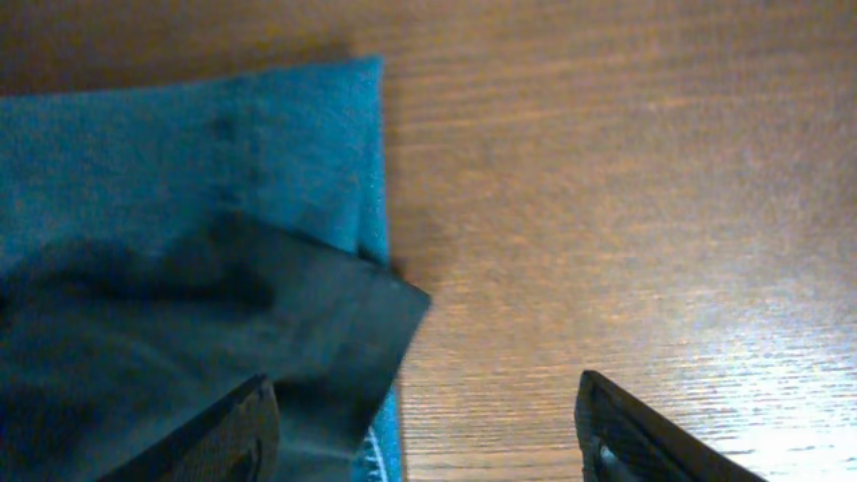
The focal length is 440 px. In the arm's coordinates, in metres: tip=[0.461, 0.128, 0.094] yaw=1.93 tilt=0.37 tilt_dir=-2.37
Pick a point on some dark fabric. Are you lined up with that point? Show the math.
Dark fabric: at (141, 332)
Where the gripper would land: (463, 291)
Error right in the picture ~ -0.107 m
Error up in the picture ~ -0.006 m
Picture right, in the arm's axes = (cos(yaw), sin(yaw)) = (cos(1.93), sin(1.93)) = (-0.352, 0.936)
Picture up, in the arm's axes = (-sin(yaw), cos(yaw)) = (-0.936, -0.352)
Move = error right * picture right + error up * picture up = -0.107 * (-0.352, 0.936) + (-0.006) * (-0.936, -0.352) = (0.043, -0.098) m
New position = tip + move = (0.461, 0.128) + (0.043, -0.098) = (0.504, 0.030) m
Length of the move = sqrt(0.043**2 + (-0.098)**2) = 0.107 m
Lined up (within 0.02 m)? 0.107 >= 0.02, so no
